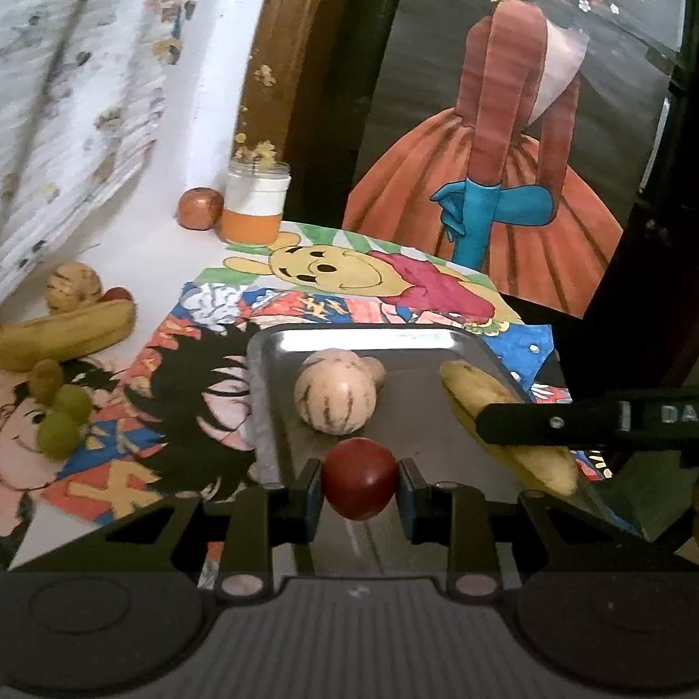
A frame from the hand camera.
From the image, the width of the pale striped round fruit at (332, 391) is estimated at 48 mm.
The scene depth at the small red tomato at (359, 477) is 131 mm.
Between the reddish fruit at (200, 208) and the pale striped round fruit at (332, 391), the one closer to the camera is the pale striped round fruit.
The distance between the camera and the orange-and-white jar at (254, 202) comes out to 433 mm.
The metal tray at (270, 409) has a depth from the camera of 236 mm.
